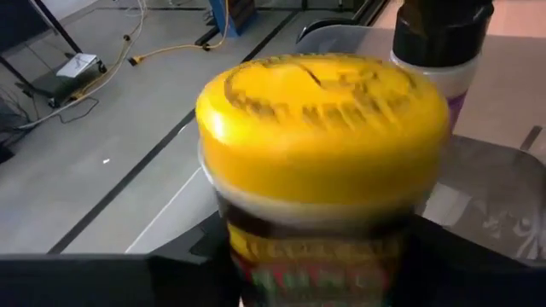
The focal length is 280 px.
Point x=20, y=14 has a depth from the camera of 242.7 centimetres.
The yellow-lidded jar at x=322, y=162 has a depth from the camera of 5.2 centimetres.
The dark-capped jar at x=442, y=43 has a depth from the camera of 13.9 centimetres.
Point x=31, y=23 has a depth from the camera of 250.3 centimetres.
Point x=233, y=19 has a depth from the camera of 228.1 centimetres.
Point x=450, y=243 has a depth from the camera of 6.4 centimetres.
